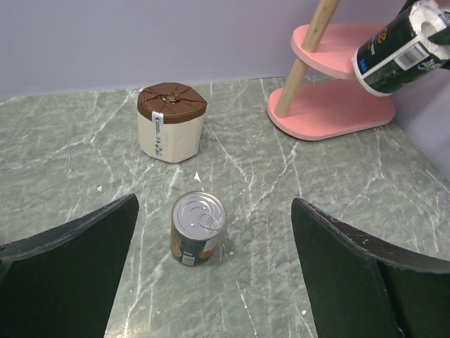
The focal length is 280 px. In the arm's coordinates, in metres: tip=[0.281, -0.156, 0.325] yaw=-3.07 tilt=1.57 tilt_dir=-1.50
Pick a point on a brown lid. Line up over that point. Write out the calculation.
Brown lid: at (171, 98)
Going straight down, the gripper lands at: (177, 320)
Gap right in the image ~ -0.059 m
Gap up in the image ~ 0.327 m
Image right, in the arm's axes = (cos(yaw), sin(yaw)) = (cos(-3.07), sin(-3.07)) = (-0.997, -0.072)
Image up, in the arm's axes = (-sin(yaw), cos(yaw)) = (0.072, -0.997)
Move = gap right * image right + gap up * image up = -0.059 * (-0.997, -0.072) + 0.327 * (0.072, -0.997) = (0.082, -0.322) m
Goal = tip + move = (0.281, -0.156) + (0.082, -0.322) = (0.363, -0.478) m
Distance to move = sqrt(0.082**2 + (-0.322)**2) = 0.332 m
Lined up already (within 0.02 m)? 0.332 >= 0.02, so no
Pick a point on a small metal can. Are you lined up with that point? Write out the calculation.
Small metal can: at (199, 217)
Going straight down, the gripper lands at: (177, 320)
Gap right in the image ~ 0.010 m
Gap up in the image ~ 0.104 m
Image right, in the arm's axes = (cos(yaw), sin(yaw)) = (cos(-3.07), sin(-3.07)) = (-0.997, -0.072)
Image up, in the arm's axes = (-sin(yaw), cos(yaw)) = (0.072, -0.997)
Move = gap right * image right + gap up * image up = 0.010 * (-0.997, -0.072) + 0.104 * (0.072, -0.997) = (-0.002, -0.104) m
Goal = tip + move = (0.281, -0.156) + (-0.002, -0.104) = (0.279, -0.260) m
Distance to move = sqrt((-0.002)**2 + (-0.104)**2) = 0.104 m
Lined up (within 0.02 m)? 0.104 >= 0.02, so no
